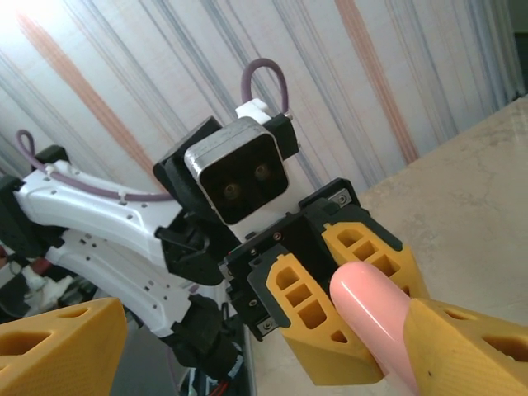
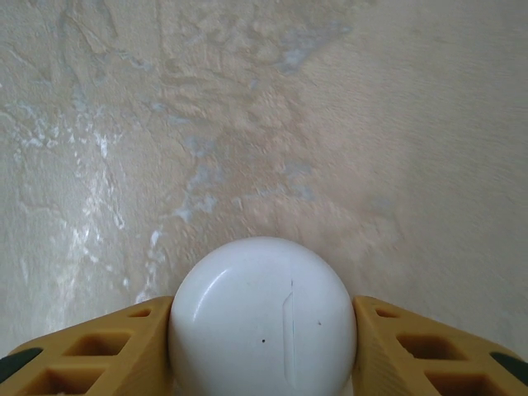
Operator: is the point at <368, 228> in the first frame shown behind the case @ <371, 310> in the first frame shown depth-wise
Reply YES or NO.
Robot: YES
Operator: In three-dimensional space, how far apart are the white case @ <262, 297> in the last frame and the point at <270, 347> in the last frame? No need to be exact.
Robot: around 1 centimeter
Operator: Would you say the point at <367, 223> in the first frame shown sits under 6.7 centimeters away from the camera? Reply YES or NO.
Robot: NO
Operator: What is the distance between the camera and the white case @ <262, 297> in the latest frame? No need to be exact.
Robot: around 8 centimeters
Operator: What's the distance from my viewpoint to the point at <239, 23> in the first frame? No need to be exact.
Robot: around 63 centimeters
